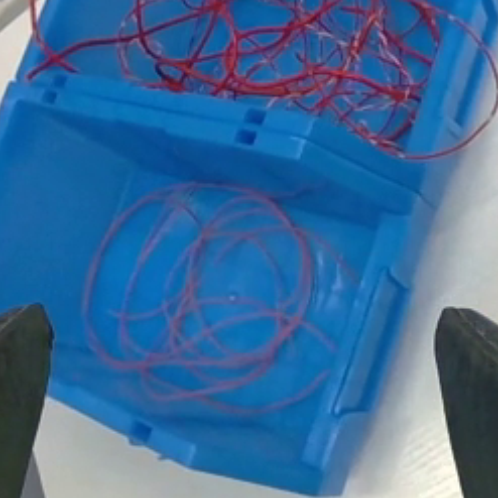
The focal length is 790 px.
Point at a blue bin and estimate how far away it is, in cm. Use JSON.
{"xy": [71, 158], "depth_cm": 48.5}
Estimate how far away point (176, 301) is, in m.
0.493
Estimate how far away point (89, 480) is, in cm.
49.5
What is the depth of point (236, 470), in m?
0.349
